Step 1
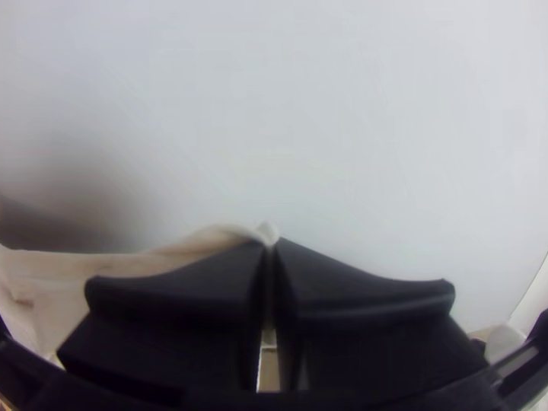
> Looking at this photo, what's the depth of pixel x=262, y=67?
approximately 24.6 centimeters
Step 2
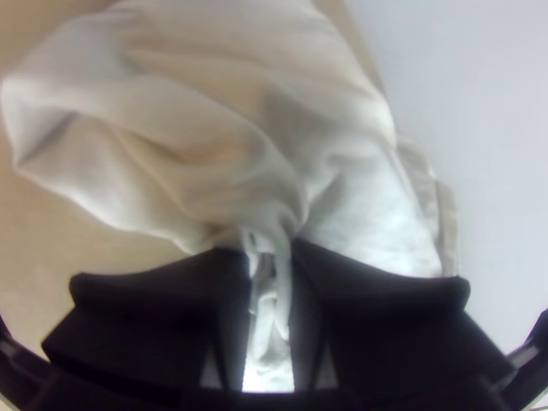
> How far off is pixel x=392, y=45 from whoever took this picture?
approximately 38.2 centimeters
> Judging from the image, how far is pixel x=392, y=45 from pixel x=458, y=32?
approximately 13.6 centimeters
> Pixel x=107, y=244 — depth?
approximately 9.9 centimeters
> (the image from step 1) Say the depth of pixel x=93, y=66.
approximately 24.0 centimeters
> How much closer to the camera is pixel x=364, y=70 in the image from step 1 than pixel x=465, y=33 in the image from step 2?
3.7 centimeters
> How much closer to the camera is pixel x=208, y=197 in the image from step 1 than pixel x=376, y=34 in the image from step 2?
7.8 centimeters
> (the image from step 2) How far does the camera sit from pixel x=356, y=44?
approximately 31.3 centimeters
